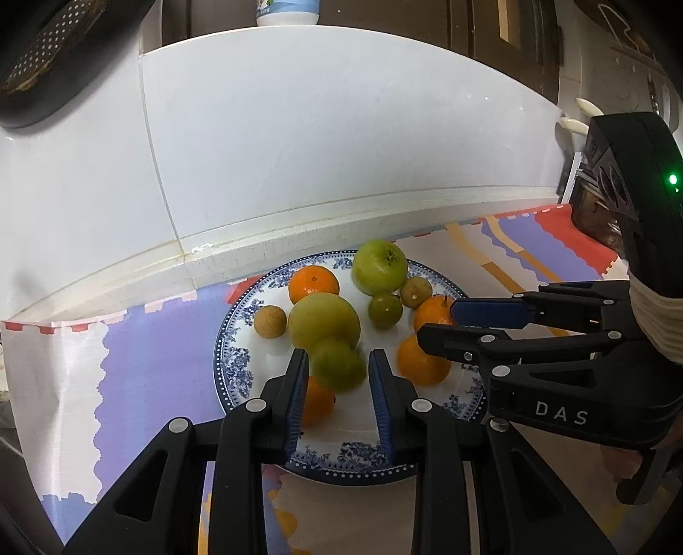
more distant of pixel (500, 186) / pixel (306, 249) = Pixel (500, 186)
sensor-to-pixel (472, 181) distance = 12.4 inches
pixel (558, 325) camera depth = 4.4 inches
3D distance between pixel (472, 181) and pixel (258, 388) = 14.3 inches
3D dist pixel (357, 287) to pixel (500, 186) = 12.5 inches
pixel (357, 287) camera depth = 9.3 inches
